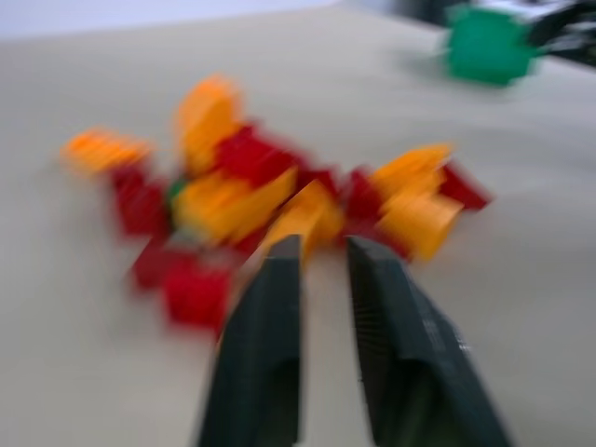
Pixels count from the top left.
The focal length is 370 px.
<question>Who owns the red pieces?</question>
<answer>The photo doesn't show who owns them.</answer>
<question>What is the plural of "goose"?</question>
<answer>Geese</answer>
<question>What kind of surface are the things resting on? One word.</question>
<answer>Table</answer>
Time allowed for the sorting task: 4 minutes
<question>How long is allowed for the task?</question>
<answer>4 minutes</answer>
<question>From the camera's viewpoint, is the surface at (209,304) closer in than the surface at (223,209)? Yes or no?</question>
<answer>yes</answer>
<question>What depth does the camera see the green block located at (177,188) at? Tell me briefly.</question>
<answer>Roughly 21.8 centimetres.</answer>
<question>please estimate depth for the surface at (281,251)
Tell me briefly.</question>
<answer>Roughly 8.3 centimetres from the viewpoint.</answer>
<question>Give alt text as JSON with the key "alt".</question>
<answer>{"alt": "Blurry view of a dark gripper near a pile of red and orange pieces on a pale surface"}</answer>
